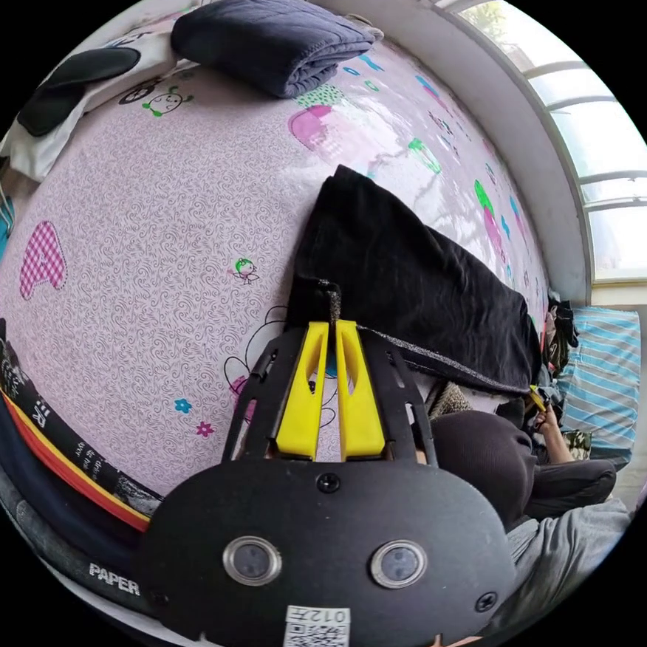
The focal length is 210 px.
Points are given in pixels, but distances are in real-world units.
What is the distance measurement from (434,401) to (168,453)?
14.30 inches

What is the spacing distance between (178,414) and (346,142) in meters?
0.409

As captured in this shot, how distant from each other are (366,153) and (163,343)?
372mm

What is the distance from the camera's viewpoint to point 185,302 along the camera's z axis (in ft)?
0.537

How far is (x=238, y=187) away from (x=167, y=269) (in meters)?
0.111

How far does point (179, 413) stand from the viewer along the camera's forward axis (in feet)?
0.514

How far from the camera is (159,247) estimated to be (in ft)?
0.492

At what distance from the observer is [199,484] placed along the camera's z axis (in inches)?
1.67

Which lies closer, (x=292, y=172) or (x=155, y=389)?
(x=155, y=389)

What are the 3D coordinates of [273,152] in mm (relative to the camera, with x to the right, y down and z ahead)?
(-59, -204, 195)

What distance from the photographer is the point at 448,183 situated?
36.9 cm

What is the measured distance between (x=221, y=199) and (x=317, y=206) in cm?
10.3

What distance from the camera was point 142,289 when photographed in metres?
0.145

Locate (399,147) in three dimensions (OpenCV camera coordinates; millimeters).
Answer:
(145, -337, 298)

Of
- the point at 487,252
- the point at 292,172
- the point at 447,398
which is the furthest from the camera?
the point at 487,252

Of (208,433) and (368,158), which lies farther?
(368,158)

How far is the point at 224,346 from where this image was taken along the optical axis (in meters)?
0.179

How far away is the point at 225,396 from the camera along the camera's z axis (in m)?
0.178

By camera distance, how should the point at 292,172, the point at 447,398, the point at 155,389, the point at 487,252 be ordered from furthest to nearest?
the point at 487,252
the point at 447,398
the point at 292,172
the point at 155,389

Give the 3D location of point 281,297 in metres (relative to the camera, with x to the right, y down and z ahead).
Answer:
(-0.042, -0.026, 0.204)

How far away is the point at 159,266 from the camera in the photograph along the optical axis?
5.96 inches

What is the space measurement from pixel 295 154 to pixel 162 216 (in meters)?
0.170
